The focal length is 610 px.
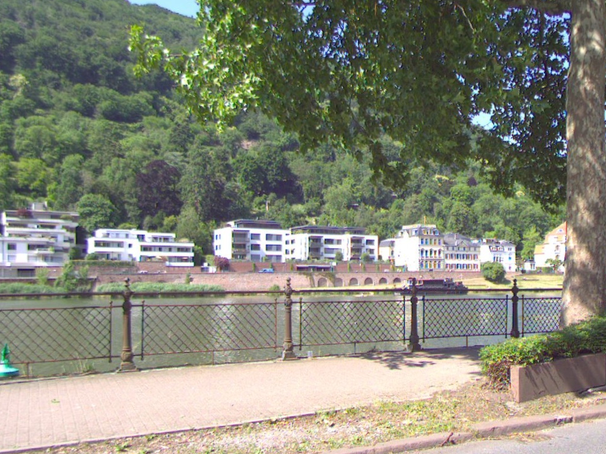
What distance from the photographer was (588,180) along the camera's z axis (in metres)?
8.42

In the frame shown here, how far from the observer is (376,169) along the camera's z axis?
1067cm

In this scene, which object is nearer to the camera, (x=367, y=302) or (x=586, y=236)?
(x=586, y=236)

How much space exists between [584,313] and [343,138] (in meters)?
4.30

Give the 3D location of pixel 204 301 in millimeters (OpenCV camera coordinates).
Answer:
(-1493, 1110, 9631)

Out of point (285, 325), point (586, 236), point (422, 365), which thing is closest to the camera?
point (586, 236)

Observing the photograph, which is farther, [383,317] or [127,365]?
[383,317]

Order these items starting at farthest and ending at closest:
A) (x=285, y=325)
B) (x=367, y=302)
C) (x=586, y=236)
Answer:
(x=367, y=302), (x=285, y=325), (x=586, y=236)

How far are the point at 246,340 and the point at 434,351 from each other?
10.6ft

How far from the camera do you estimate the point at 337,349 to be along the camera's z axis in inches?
414

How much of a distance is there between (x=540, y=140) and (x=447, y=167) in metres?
2.72

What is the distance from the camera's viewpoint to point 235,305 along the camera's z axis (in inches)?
386

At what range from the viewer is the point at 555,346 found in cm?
716

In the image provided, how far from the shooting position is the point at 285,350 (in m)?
10.0

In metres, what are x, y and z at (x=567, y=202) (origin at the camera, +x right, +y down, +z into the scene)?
(3.89, -0.35, 8.64)

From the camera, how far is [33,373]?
856 centimetres

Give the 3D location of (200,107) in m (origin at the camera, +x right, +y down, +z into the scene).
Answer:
(-1.38, -1.56, 8.73)

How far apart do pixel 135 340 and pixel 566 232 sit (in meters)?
6.51

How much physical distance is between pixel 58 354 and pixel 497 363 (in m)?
5.88

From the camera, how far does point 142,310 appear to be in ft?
29.9

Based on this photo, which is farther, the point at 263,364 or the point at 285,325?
the point at 285,325

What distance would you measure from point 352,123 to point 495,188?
8.74 meters

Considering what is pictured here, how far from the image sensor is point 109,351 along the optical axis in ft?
29.7
